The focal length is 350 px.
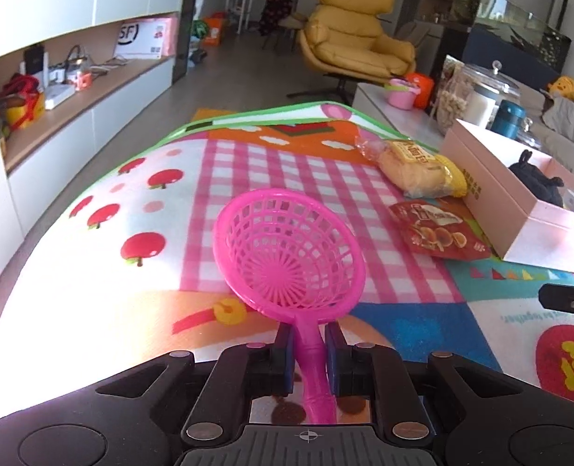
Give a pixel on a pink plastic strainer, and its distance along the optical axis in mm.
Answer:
(289, 255), 172 mm

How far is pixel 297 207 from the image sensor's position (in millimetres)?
174

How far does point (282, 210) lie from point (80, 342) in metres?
0.125

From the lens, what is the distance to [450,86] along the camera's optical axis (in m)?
0.943

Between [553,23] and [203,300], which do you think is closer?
[203,300]

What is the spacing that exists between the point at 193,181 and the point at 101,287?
11.9 centimetres

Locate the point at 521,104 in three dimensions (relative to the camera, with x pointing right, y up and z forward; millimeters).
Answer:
(1641, 934, 1937)

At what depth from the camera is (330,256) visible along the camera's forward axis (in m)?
0.171

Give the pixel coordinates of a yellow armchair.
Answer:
[353, 45]

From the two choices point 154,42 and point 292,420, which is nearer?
point 292,420

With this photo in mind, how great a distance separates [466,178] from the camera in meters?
0.350

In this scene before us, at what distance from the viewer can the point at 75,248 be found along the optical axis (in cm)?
21.4

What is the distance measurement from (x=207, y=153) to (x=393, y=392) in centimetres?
28.2

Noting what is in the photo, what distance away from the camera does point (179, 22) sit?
77.38 inches

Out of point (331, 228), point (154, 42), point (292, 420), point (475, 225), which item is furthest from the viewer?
point (154, 42)

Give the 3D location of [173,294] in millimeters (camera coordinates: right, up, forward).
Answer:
(-62, -33, 181)

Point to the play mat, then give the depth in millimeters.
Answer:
(129, 282), 184 millimeters

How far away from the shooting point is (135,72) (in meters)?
1.565

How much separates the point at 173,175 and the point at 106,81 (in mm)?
1508

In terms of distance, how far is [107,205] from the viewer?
0.252m
